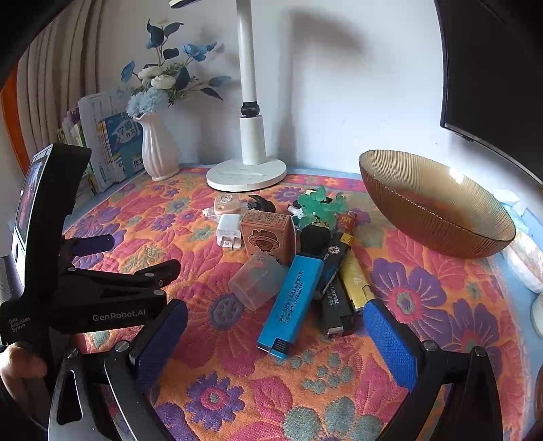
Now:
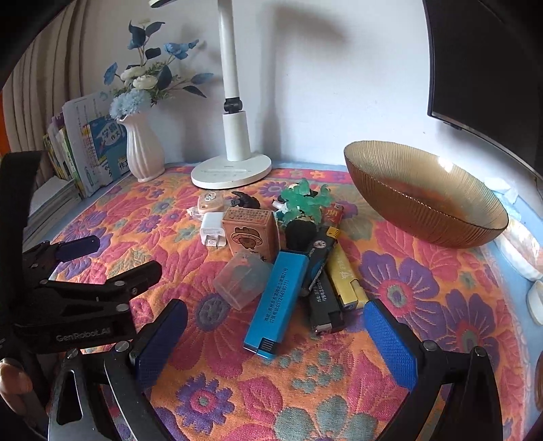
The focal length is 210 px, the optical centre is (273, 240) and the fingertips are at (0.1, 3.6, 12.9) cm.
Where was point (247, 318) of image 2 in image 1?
[261, 319]
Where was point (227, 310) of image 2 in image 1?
[242, 311]
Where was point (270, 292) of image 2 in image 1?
[285, 294]
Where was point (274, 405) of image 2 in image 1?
[284, 404]
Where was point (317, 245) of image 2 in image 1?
[331, 250]
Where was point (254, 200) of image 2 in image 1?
[270, 205]
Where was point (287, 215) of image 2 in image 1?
[303, 220]
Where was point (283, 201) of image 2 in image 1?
[299, 206]
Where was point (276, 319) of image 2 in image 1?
[290, 320]
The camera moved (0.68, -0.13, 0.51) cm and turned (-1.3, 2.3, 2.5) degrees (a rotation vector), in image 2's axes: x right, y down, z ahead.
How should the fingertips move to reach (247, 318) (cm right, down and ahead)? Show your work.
Match in image 1: (261, 319)
Lens distortion: small
With the camera's turn undone = (261, 319) rotated by (1.3, -2.3, -2.5) degrees = (256, 314)
Shift in x = 256 - 247 = 9 px, too small to triangulate
Depth by eye ≈ 15.7 cm
Right of the camera ≈ -2.1 cm
Down from the camera ≈ 6.1 cm
Offset = (right, down, depth) - fingertips = (-2.1, 6.1, 15.7) - (0.1, 3.6, 12.9) = (-2.2, 2.5, 2.8) cm
Is that point where the fingertips would close? no
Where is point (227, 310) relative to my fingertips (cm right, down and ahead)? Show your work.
Match in image 1: (242, 311)
Lens distortion: small
With the camera's turn undone = (242, 311) rotated by (1.3, -2.3, -2.5) degrees = (237, 308)
Shift in x = 237 - 227 = 10 px
Pixels from centre = 237 - 273 = -36 px
Depth = (focal length × move right - pixels from centre × move ahead) / shift = (210 × 0.68 - (-36) × 0.51) / 10 = (142.8 - (-18.36)) / 10 = 161.16 / 10 = 16.1 cm
Right of the camera ≈ -3.7 cm
Down from the camera ≈ 5.7 cm
Offset = (right, down, depth) - fingertips = (-3.7, 5.7, 16.1) - (0.1, 3.6, 12.9) = (-3.8, 2.1, 3.2) cm
Is that point where the fingertips would close? no
